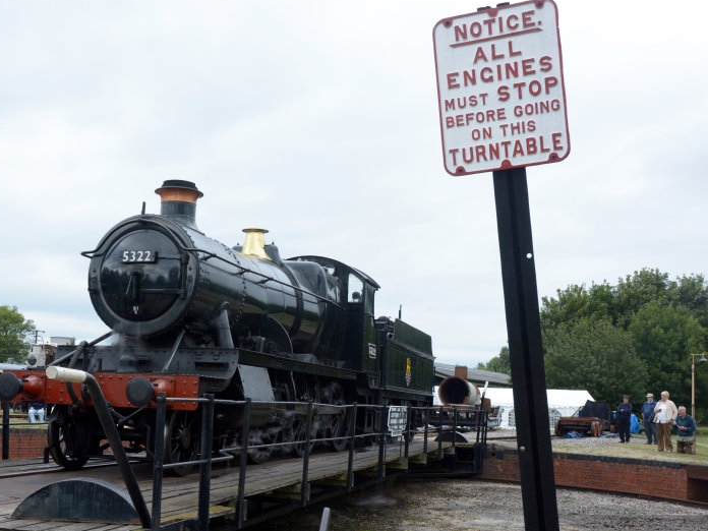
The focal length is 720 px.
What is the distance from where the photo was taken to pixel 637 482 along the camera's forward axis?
13.9 metres

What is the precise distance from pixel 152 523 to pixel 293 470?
11.2 ft

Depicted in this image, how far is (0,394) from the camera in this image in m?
7.44

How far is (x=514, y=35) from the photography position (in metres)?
2.63

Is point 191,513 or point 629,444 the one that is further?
point 629,444

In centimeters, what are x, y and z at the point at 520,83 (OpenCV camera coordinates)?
(60, -66, 260)

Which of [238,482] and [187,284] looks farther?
[187,284]

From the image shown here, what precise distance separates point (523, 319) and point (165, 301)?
20.6 feet

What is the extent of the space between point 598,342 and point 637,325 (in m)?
7.62

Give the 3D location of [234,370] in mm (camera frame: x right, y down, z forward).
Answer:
(-1260, 1110, 7642)

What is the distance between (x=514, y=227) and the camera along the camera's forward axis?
268 cm

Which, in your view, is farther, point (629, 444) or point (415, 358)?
point (629, 444)

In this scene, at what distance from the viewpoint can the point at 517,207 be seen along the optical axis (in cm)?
266

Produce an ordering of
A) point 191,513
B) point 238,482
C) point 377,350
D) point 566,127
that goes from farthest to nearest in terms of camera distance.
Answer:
point 377,350, point 238,482, point 191,513, point 566,127

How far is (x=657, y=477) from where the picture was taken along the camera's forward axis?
13562mm

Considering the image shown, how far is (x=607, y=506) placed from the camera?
12.7m

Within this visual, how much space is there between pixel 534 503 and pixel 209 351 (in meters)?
5.80

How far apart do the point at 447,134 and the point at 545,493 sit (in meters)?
1.33

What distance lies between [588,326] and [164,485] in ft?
162

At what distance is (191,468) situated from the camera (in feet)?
26.0

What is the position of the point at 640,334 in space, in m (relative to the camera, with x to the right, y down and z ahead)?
(20.92, 5.02, 52.45)

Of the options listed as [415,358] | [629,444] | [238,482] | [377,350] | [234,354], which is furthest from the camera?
[629,444]

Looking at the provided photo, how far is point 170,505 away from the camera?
536 cm
